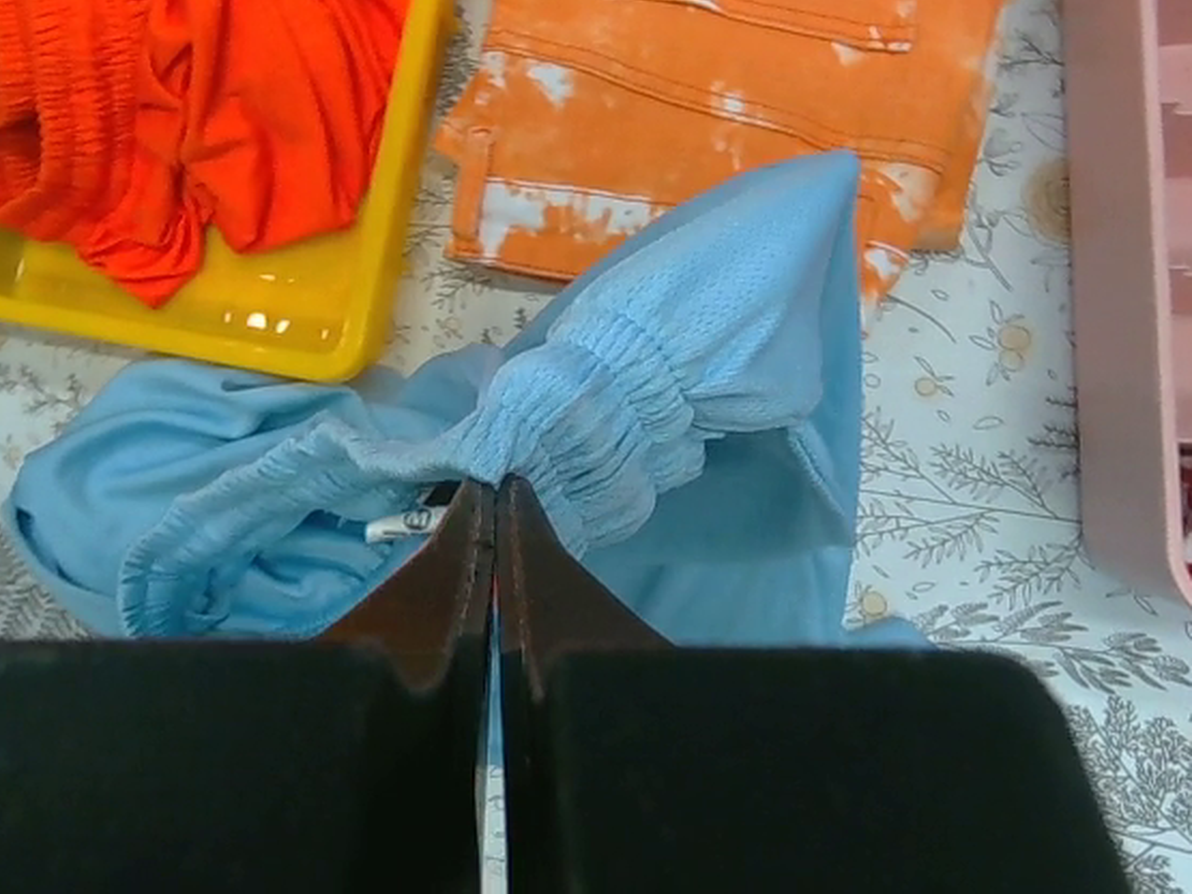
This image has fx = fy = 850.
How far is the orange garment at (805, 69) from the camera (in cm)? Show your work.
Real span ≈ 21.3 cm
Opposite edges: (486, 46), (987, 83)
Span in pixels = √((987 - 486)² + (83 - 46)²) = 502 px
Distance from the camera = focal length × real span / span in pixels = 850 × 21.3 / 502 = 36.1 cm
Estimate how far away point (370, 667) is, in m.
0.038
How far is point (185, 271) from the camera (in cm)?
43.2
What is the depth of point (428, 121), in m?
0.404
